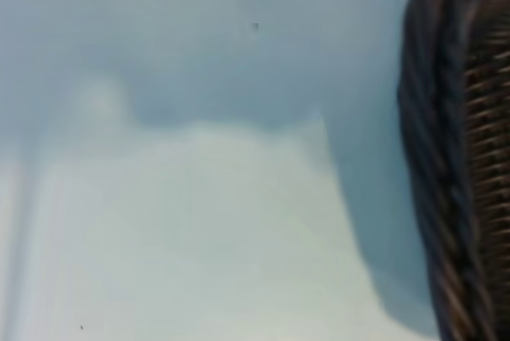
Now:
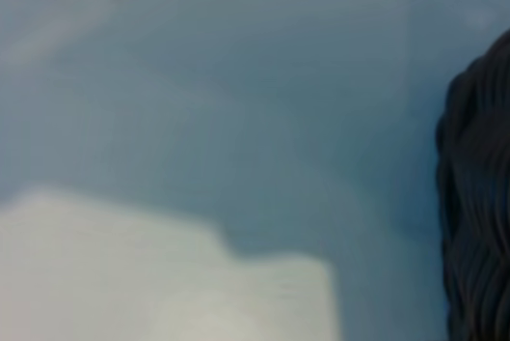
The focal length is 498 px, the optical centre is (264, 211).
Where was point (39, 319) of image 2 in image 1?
[202, 201]
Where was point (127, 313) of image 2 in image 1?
[249, 195]
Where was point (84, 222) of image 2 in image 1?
[225, 143]
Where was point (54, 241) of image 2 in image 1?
[210, 154]
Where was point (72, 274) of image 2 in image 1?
[220, 173]
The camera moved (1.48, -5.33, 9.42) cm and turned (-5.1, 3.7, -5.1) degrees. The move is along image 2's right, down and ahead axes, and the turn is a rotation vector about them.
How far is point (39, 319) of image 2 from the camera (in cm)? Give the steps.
In image 1: (202, 201)
Lens distortion: small
With the camera's turn undone = (202, 201) rotated by (5.1, -3.7, 5.1) degrees = (172, 149)
Disparity in y = 149 - 319 = -170 px
Pixels from centre = 149 - 211 = -62 px
Depth = (focal length * move down - pixels from centre * move ahead) / disparity = (498 * (-5.33) - (-62) * 9.42) / (-170) = (-2654.34 - (-584.04)) / (-170) = -2070.3 / (-170) = 12.2 cm
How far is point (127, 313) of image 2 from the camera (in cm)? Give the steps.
In image 1: (249, 195)
Lens distortion: small
With the camera's turn undone = (249, 195) rotated by (5.1, -3.7, 5.1) degrees = (220, 148)
Disparity in y = 148 - 313 = -165 px
Pixels from centre = 148 - 211 = -63 px
Depth = (focal length * move down - pixels from centre * move ahead) / disparity = (498 * (-5.33) - (-63) * 9.42) / (-165) = (-2654.34 - (-593.46)) / (-165) = -2060.88 / (-165) = 12.5 cm
